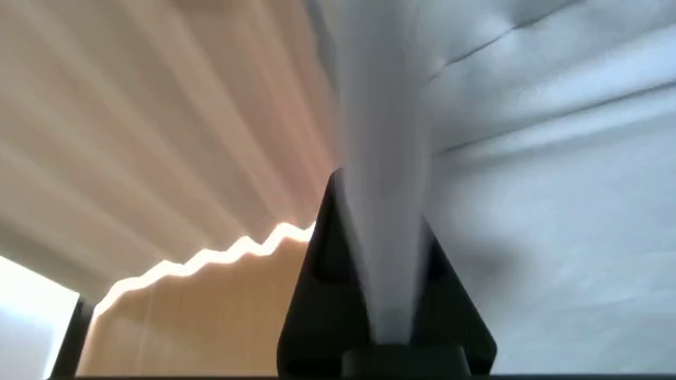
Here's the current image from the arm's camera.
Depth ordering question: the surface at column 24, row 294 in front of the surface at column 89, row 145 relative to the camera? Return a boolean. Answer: false
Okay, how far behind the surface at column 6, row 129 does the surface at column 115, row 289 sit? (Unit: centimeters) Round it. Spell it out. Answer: fifty-nine centimetres
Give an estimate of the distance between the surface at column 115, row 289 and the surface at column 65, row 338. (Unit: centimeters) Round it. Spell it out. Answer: twenty-three centimetres
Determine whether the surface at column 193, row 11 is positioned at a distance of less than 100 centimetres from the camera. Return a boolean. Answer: true
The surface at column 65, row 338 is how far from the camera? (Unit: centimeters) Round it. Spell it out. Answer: one hundred thirty centimetres
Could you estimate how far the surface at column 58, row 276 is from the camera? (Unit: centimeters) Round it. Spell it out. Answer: one hundred twenty-nine centimetres
